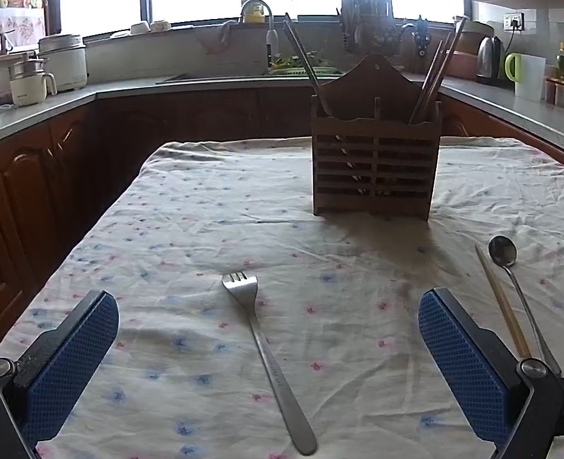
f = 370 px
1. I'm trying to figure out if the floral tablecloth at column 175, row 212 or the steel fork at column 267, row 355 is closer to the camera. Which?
The steel fork.
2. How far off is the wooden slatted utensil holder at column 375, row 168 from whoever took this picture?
About 39.9 cm.
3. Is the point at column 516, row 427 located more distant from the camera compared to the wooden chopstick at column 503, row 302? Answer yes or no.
No.
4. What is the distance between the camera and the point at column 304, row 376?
About 22.9 cm.
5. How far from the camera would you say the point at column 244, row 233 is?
About 39.5 cm.
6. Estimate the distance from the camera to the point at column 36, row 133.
About 99.9 cm.
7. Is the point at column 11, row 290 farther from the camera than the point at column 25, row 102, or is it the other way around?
The point at column 25, row 102.
